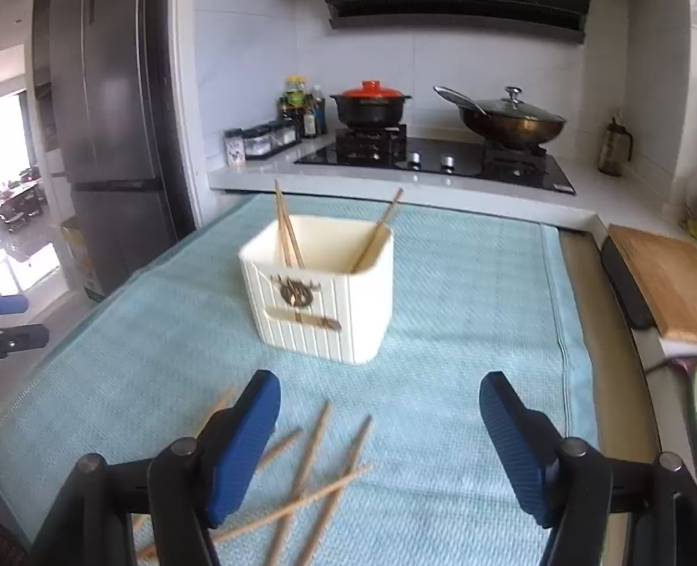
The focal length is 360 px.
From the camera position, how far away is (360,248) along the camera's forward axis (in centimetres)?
46.0

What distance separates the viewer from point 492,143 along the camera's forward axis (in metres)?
0.876

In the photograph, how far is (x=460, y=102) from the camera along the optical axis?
70.7 cm

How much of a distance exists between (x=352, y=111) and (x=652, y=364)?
973mm

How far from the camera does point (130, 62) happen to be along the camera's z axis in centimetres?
80.2

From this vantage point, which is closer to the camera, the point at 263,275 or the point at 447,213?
the point at 263,275

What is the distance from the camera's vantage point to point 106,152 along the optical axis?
1.050 m

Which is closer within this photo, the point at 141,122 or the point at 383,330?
the point at 383,330

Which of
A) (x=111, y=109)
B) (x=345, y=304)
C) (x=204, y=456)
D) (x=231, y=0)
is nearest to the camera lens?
(x=204, y=456)

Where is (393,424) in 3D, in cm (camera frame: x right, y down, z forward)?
(4.4, 14.6, 34.5)

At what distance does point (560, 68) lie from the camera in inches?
35.70

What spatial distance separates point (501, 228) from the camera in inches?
27.04

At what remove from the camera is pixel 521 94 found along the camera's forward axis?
3.350 ft

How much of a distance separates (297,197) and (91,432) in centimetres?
71.2

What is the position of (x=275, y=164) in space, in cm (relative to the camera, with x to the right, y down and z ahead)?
(-21.5, -33.9, 98.0)

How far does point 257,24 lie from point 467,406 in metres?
1.280

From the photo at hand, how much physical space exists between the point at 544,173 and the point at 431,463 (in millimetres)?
847
